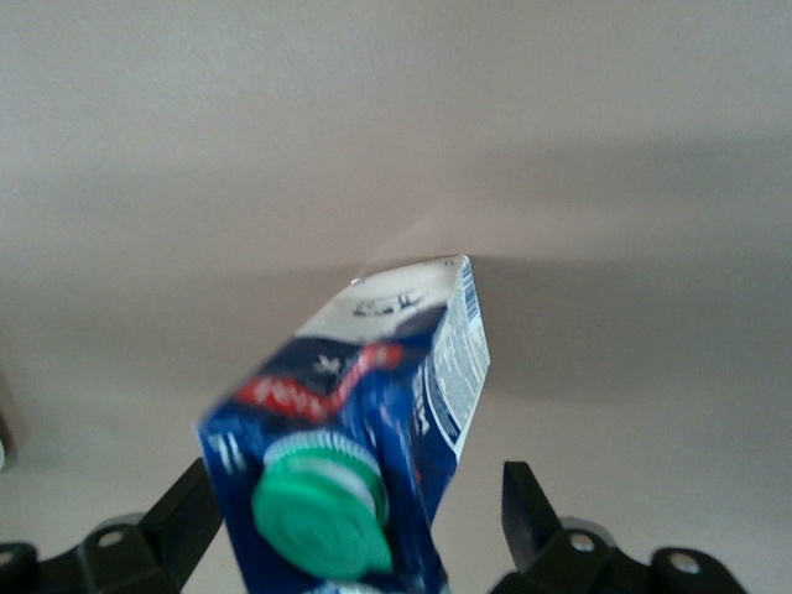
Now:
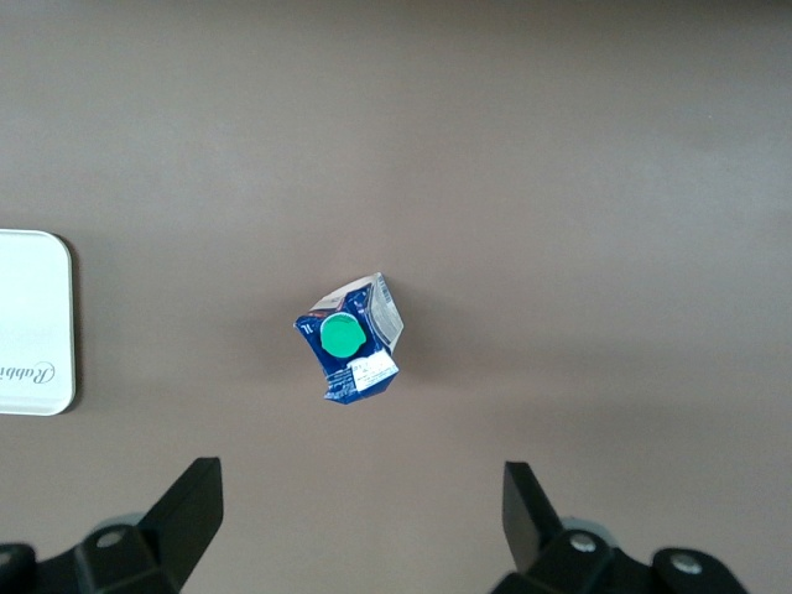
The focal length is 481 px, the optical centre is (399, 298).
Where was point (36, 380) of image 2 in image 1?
out of view
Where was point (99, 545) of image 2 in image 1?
on the gripper
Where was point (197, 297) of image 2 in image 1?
[129, 312]
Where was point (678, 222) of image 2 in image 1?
out of view
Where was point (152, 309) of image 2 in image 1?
[68, 335]
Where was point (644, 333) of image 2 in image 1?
out of view
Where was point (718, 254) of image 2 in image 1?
out of view
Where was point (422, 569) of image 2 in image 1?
out of view
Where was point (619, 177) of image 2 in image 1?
out of view
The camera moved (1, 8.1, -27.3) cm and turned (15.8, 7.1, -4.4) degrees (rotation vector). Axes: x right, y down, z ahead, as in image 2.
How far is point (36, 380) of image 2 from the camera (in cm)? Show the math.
Match in image 1: out of view, so can't triangulate
Depth ≈ 57.5 cm
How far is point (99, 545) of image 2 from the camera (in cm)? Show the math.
Match in image 1: it moves with the camera, so can't triangulate
Depth ≈ 10.3 cm
